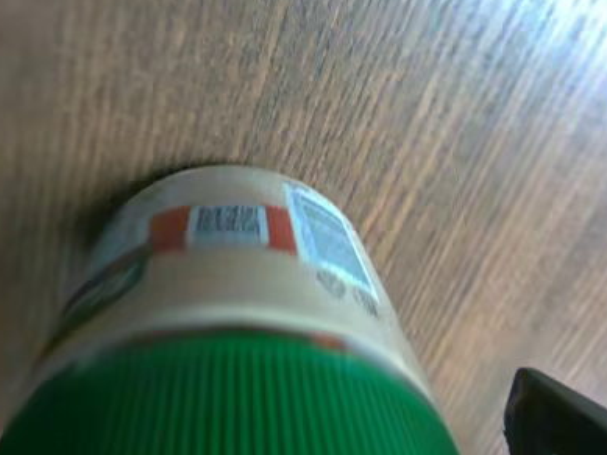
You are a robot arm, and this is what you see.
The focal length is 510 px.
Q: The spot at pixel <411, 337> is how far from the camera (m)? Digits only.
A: 0.143
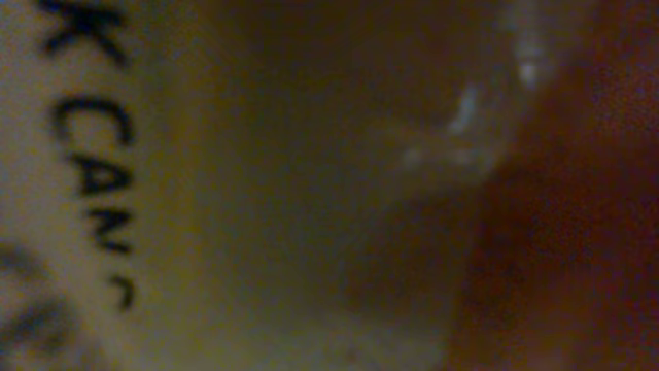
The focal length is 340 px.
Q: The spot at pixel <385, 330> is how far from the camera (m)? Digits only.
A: 0.096
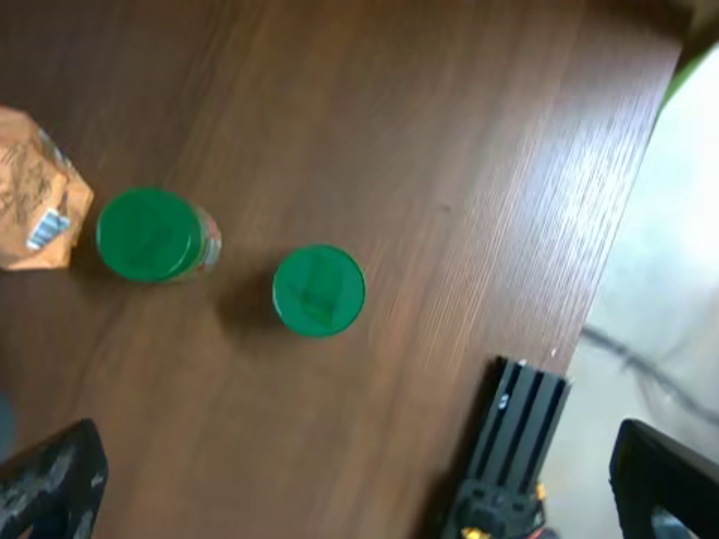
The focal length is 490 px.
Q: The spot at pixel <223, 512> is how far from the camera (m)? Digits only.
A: 0.419
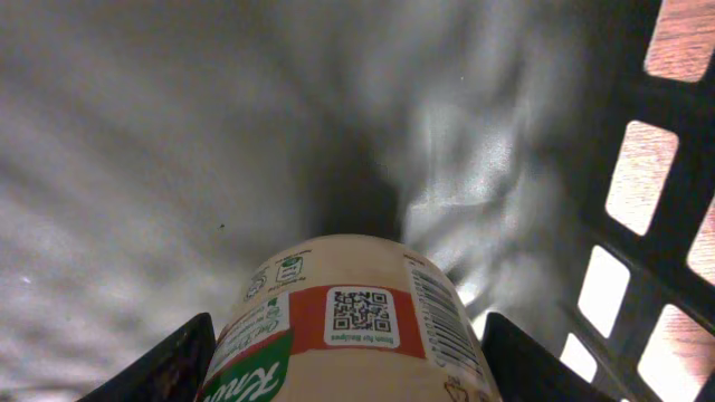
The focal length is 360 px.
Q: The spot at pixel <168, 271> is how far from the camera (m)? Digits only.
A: 0.127
